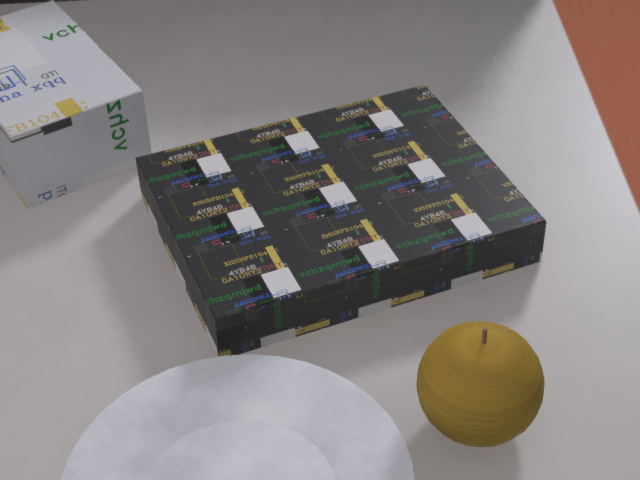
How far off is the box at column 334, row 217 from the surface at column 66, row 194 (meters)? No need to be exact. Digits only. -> 0.21
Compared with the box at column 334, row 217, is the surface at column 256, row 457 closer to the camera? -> Yep.
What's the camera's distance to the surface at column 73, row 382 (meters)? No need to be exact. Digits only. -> 0.69
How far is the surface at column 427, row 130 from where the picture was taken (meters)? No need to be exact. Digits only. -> 0.82
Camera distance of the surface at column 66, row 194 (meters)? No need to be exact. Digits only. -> 0.83
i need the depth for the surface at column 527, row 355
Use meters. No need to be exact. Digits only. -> 0.62
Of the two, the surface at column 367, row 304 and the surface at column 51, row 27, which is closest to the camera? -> surface at column 367, row 304
